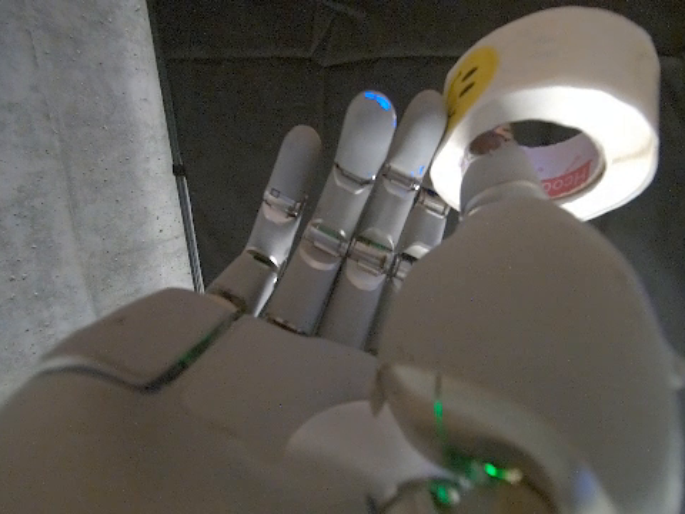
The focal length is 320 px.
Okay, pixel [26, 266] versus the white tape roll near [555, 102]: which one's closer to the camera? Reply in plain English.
The white tape roll near [555, 102], by the look of it.
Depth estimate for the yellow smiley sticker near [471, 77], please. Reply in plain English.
It's roughly 10.2 cm from the lens.
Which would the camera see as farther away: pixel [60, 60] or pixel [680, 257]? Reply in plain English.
Pixel [60, 60] is further.
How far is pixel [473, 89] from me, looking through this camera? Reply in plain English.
Approximately 9.9 cm.
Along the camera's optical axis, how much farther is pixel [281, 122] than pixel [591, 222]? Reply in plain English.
My estimate is 16.9 cm.
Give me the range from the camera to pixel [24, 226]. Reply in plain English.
59.4 cm.
